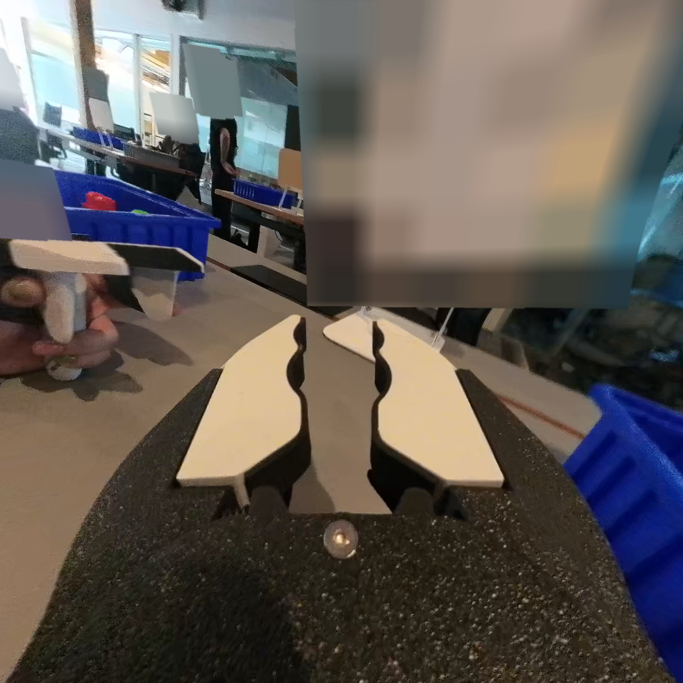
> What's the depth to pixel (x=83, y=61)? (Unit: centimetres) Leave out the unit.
362.5
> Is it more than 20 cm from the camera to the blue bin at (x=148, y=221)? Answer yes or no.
yes
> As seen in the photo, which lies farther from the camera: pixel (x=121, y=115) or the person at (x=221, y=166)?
pixel (x=121, y=115)
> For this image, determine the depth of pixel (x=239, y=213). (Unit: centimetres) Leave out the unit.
213.5
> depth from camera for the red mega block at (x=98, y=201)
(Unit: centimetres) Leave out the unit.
46.1
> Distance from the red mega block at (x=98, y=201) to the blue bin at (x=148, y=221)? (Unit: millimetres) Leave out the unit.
186
